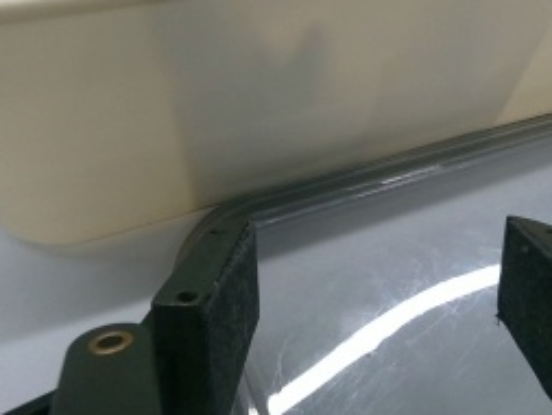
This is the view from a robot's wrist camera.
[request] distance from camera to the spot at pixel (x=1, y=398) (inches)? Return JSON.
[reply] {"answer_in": 4.7}
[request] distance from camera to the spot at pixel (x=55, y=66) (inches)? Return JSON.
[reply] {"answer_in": 3.9}
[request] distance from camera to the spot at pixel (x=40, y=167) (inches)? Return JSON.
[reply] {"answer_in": 4.6}
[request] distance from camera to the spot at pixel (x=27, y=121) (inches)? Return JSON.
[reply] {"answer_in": 4.2}
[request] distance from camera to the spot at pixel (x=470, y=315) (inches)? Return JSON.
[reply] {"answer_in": 5.1}
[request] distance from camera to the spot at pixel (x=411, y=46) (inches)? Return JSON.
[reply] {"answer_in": 5.0}
